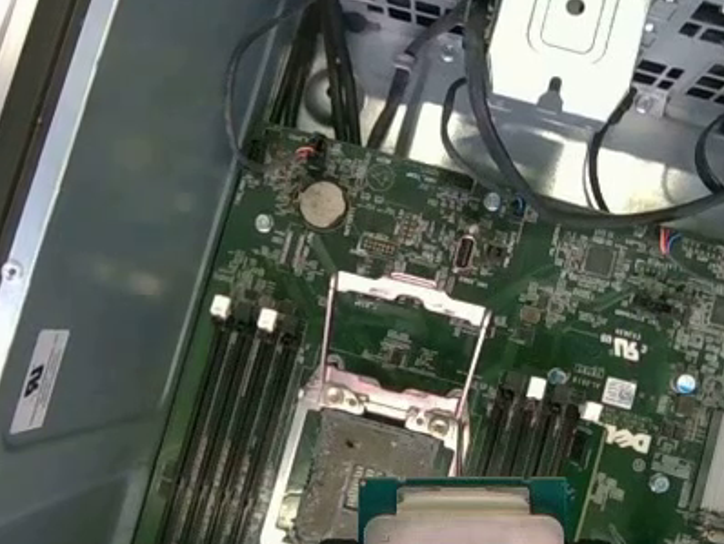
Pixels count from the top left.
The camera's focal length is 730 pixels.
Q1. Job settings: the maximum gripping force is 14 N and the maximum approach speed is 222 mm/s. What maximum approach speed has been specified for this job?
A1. 222 mm/s

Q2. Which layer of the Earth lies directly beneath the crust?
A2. The mantle

Q3. Camera distance of the green board at (x=663, y=315)? Reply in plain English.
A3. Approximately 30.1 cm.

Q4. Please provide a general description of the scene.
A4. The photo shows the inside of an open computer chassis containing a green circuit board. A processor socket with a raised metal frame lies between two banks of dark memory slots, and a processor-like part is visible at the bottom edge. Black cables run along the metal panel at the top, and a round silver battery sits on the board.

Q5. Report the depth value at the point at (x=219, y=2). Reply in plain English.
A5. The camera is 25.5 cm from the point at (x=219, y=2).

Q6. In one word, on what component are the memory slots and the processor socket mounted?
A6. Motherboard

Q7. distance from camera to the point at (x=424, y=326)? Reply in plain English.
A7. Roughly 31.2 cm.

Q8. What's the distance to the point at (x=386, y=292) from the camera position? Reply in plain English.
A8. The camera is 27.1 cm from the point at (x=386, y=292).

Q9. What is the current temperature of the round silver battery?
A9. The photo cannot show its temperature.

